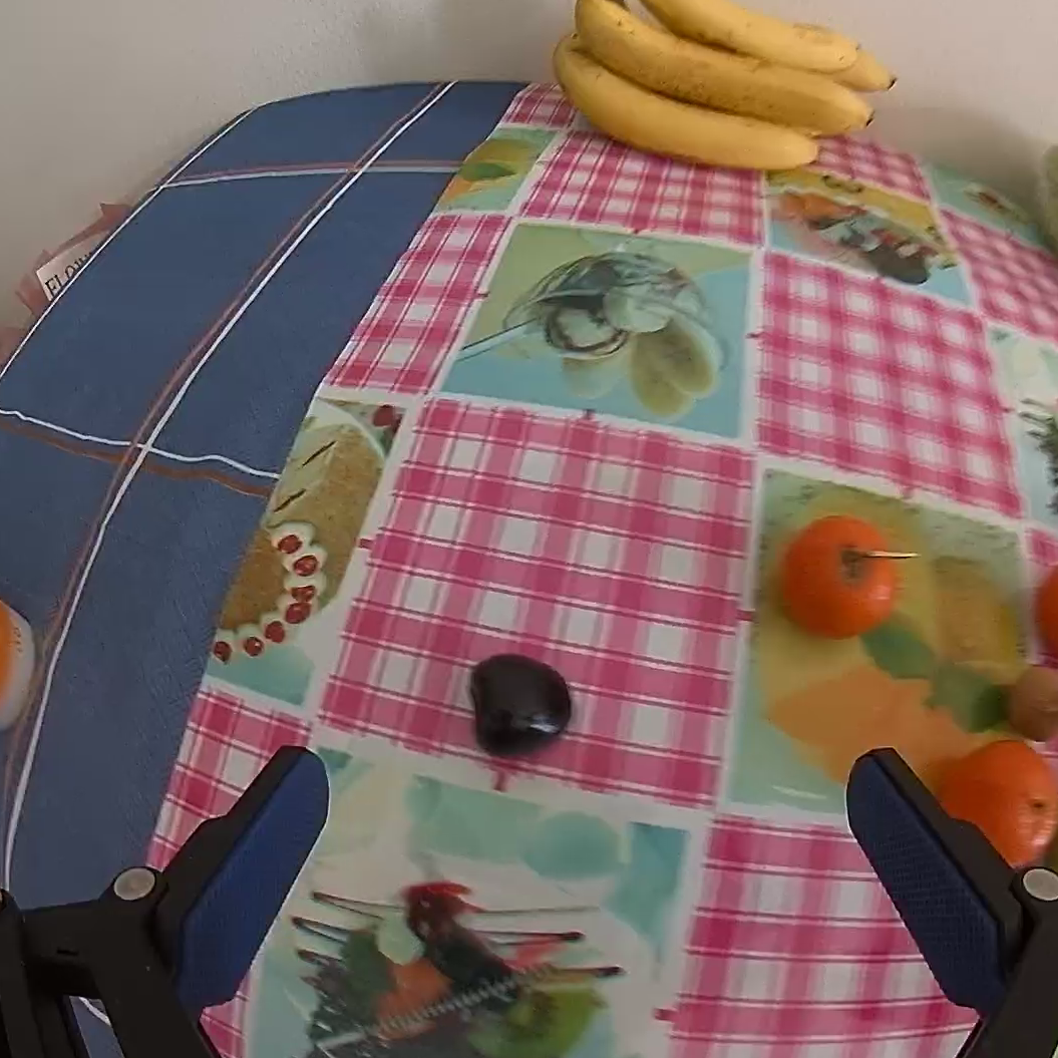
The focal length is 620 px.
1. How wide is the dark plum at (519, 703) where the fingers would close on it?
2.6 cm
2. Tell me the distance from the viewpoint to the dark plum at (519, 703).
15.9 cm
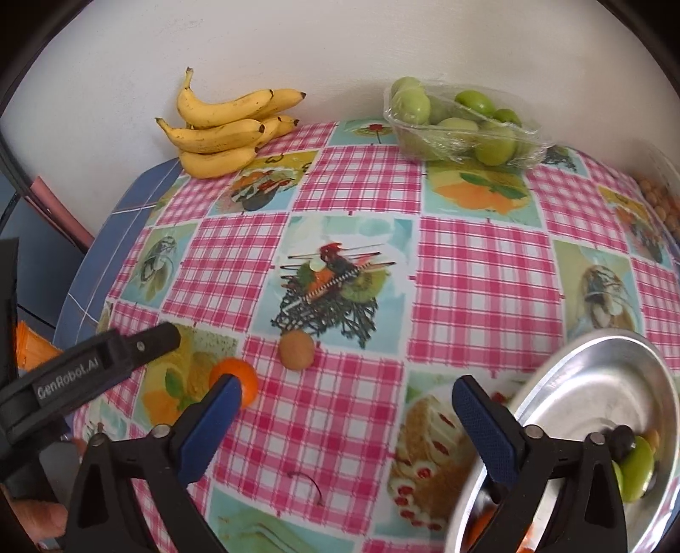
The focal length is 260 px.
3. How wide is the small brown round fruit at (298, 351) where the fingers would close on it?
2.5 cm
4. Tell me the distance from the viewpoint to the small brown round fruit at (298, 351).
16.4 cm
